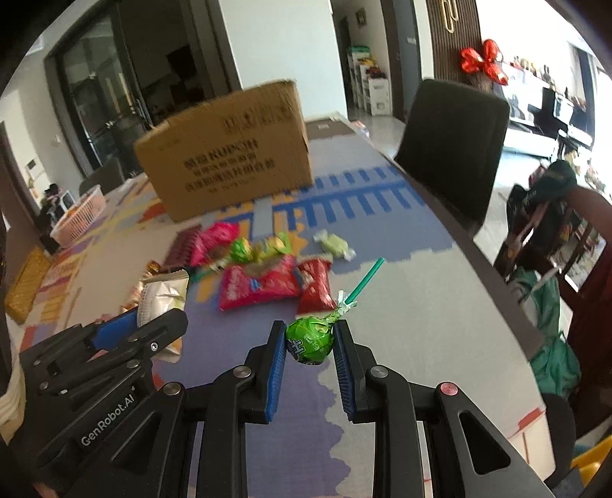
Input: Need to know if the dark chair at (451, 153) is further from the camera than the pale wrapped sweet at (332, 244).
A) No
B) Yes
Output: B
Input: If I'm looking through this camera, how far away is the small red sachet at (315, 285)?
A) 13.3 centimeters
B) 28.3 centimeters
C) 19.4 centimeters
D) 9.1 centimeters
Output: C
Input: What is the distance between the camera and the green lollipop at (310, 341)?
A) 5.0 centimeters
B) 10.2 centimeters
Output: B
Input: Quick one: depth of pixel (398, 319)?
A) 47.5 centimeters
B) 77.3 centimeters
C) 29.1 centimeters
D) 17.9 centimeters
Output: D
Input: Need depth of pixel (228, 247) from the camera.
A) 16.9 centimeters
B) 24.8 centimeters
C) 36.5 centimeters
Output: B
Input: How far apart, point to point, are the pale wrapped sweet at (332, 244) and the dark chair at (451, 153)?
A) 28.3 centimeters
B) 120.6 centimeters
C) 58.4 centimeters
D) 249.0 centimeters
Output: C
